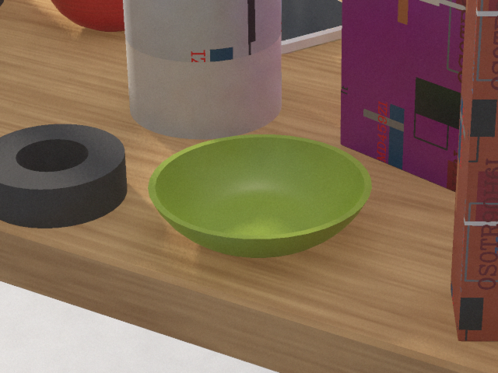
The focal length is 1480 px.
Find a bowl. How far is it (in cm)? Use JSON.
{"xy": [260, 193], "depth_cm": 64.9}
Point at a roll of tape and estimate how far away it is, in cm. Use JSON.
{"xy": [62, 189], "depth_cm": 62.6}
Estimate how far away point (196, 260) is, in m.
0.608
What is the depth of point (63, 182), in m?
0.631
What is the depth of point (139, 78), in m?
0.709
